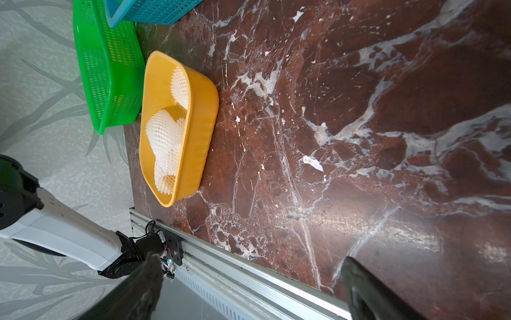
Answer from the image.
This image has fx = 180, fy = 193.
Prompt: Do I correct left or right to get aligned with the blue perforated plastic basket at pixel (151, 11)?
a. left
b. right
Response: a

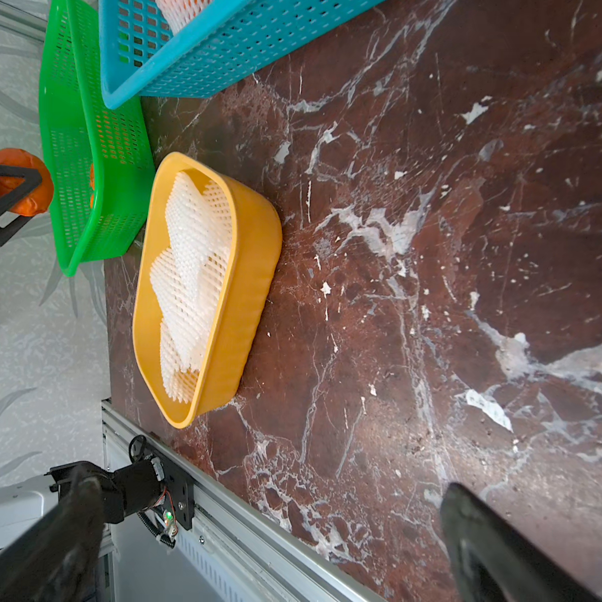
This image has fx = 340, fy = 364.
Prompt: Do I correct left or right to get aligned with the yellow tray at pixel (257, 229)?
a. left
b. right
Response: a

